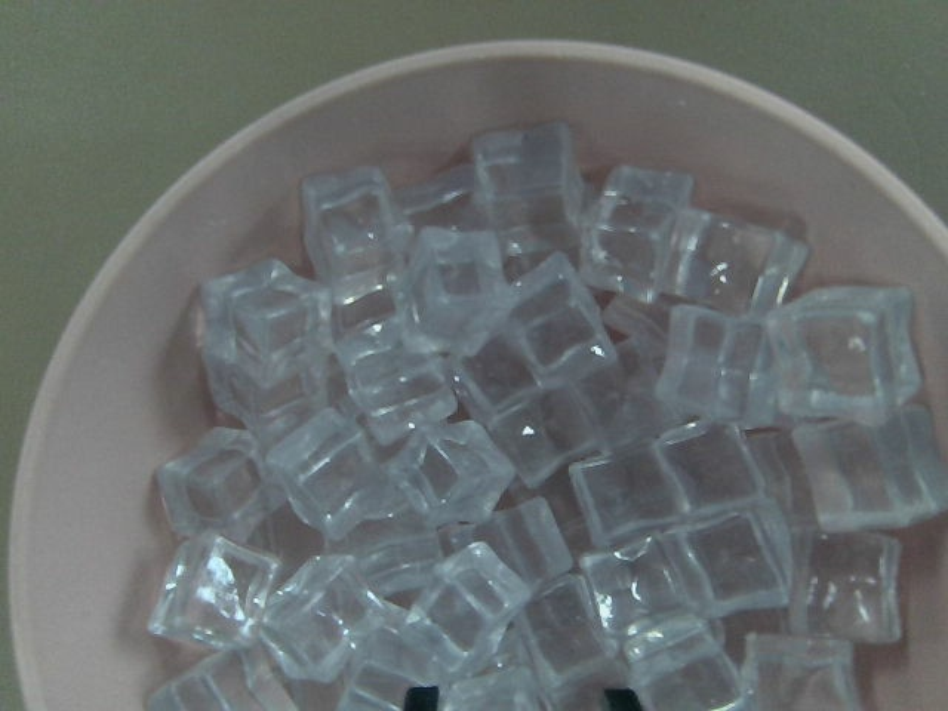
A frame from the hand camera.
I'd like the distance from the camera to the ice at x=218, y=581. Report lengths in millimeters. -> I'd say 157 millimeters.
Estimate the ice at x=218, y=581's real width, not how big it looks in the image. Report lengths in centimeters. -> Close to 2.4 centimeters.
